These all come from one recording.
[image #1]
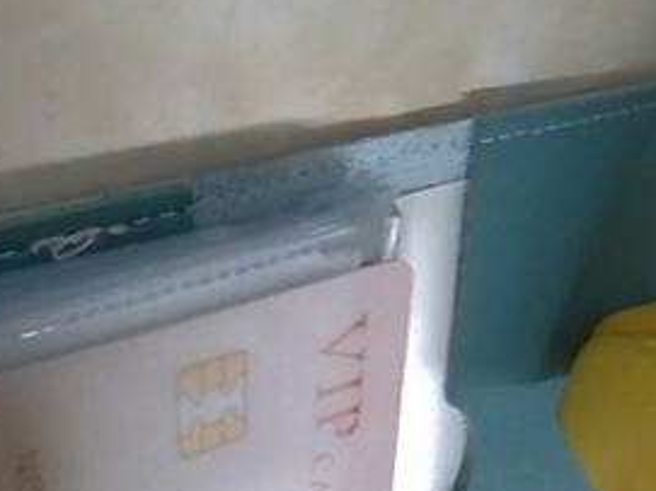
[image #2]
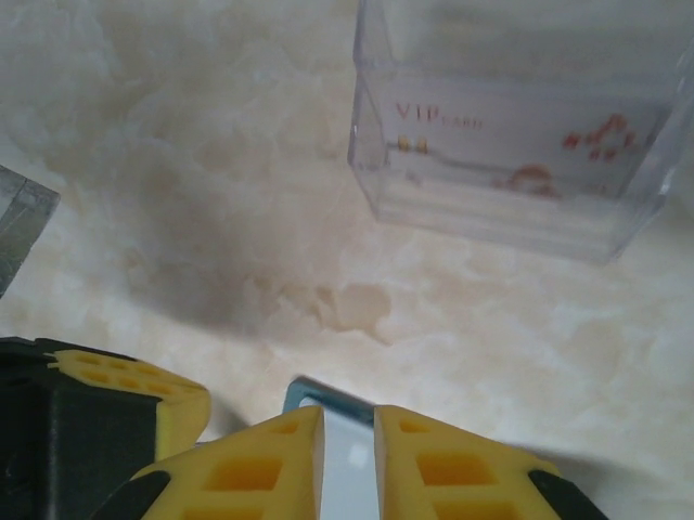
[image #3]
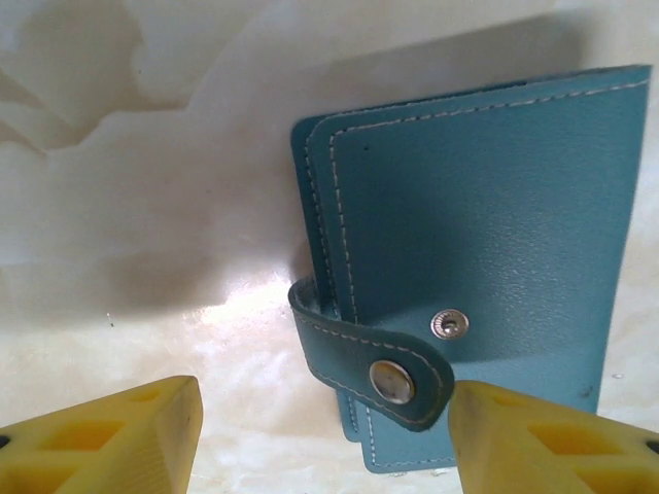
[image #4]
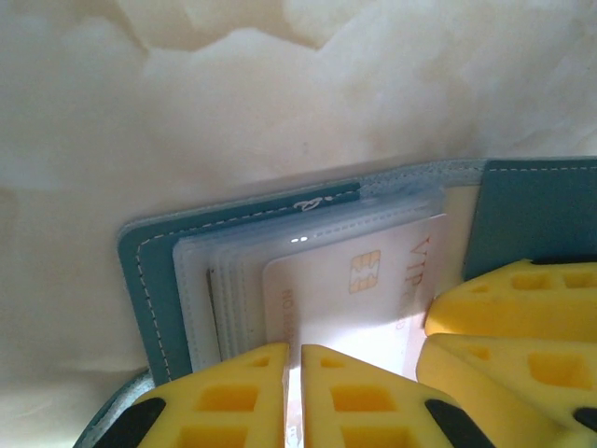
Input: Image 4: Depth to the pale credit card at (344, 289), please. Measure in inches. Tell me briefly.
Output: 3.7 inches, roughly.
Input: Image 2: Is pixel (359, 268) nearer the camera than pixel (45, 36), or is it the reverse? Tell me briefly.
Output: Pixel (359, 268) is nearer the lens.
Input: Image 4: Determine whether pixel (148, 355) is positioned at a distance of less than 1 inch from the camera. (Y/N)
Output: N
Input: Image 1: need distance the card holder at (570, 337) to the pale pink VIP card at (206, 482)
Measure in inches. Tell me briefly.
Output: Roughly 2.9 inches in a straight line.
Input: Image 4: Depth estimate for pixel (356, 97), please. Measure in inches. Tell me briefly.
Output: 3.4 inches.
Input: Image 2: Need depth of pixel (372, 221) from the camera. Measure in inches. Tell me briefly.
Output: It's roughly 8.1 inches from the lens.
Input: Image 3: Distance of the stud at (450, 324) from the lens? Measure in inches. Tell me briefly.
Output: 3.9 inches from the camera.
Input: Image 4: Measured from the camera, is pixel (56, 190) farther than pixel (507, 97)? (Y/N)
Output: N
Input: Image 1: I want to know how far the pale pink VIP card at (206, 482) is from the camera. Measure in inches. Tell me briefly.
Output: The depth is 4.1 inches.
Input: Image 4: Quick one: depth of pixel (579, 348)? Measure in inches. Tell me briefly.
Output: 3.0 inches, roughly.
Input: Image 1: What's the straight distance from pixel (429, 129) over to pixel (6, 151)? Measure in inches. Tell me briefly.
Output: I'd say 2.2 inches.
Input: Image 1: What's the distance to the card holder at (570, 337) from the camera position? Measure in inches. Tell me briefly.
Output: 6.2 inches from the camera.
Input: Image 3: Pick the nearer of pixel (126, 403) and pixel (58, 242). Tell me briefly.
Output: Pixel (126, 403) is closest.
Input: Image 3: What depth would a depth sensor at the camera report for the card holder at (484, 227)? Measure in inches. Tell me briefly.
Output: Roughly 3.5 inches.
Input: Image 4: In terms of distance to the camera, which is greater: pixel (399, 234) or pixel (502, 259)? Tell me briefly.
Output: My answer is pixel (502, 259).
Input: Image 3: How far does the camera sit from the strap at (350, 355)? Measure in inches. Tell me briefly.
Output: Roughly 3.4 inches from the viewpoint.
